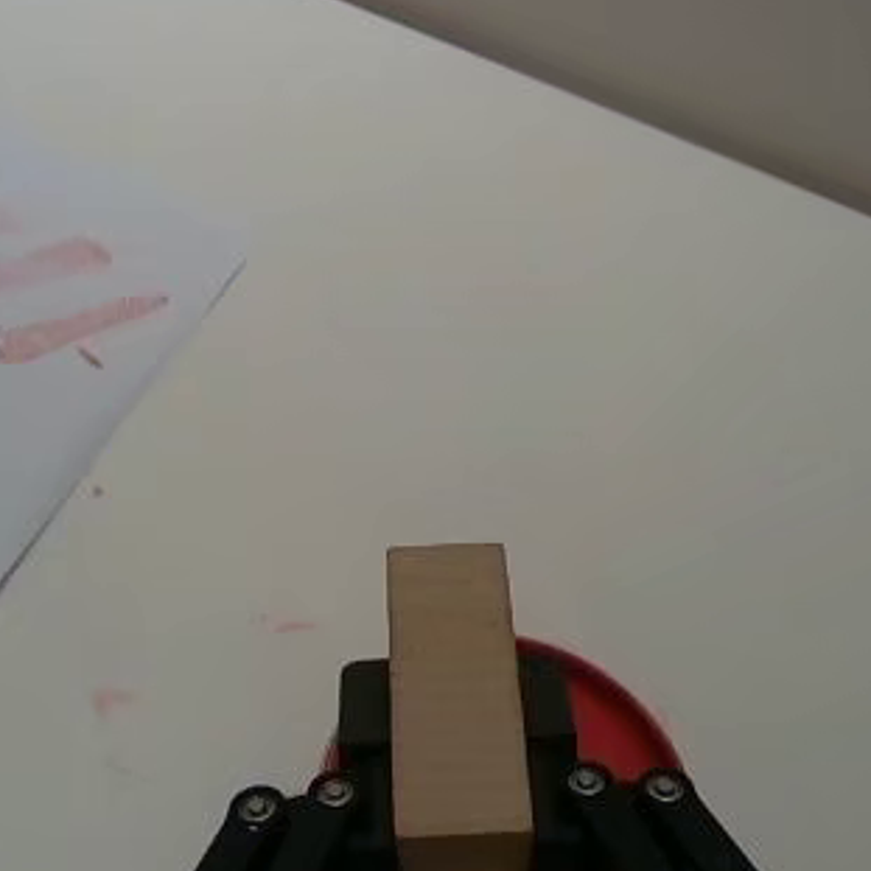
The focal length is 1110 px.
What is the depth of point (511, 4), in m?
0.383
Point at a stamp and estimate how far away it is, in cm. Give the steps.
Position in the image: (455, 645)
Endpoints: (389, 731), (521, 726)
Size in pixels = sqrt((521 - 389)^2 + (731 - 726)^2) = 132 px
Physical size ≈ 1.7 cm
Distance from the camera = focal length * physical size / size in pixels = 1110 * 1.7 / 132 = 14.3 cm
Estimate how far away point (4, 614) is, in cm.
21.0
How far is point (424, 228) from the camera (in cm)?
30.5
